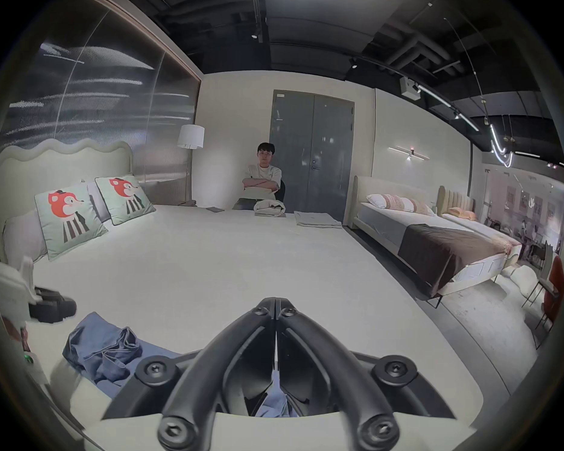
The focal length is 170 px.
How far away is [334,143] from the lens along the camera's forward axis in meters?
2.620

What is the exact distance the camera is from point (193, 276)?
0.457m

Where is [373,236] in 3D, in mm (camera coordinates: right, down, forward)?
(1234, 145, 2110)

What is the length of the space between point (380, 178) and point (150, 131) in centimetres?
364.1

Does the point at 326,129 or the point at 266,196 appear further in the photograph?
the point at 326,129

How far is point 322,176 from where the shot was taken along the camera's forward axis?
2786mm

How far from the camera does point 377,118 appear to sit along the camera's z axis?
243.4 cm

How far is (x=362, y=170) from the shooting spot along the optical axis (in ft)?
9.030

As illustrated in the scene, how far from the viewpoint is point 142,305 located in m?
0.297

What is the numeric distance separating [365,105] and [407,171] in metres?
1.513

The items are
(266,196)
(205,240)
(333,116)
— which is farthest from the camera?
(333,116)

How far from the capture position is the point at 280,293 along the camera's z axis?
437 mm

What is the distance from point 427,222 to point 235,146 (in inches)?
118.30

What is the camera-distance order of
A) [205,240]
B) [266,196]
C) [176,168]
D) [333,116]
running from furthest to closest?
[333,116], [176,168], [266,196], [205,240]

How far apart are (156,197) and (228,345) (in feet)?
7.919

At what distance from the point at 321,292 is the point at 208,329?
0.309 meters

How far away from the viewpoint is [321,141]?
2.608 metres

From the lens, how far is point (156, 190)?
1793 mm

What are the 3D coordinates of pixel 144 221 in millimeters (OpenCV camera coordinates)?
(-880, -26, 869)

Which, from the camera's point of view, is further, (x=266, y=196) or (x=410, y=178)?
(x=410, y=178)

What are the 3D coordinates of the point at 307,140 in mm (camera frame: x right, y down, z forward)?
(420, -1411, 2601)

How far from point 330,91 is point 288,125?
103.5 centimetres

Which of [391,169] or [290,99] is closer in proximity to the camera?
[290,99]
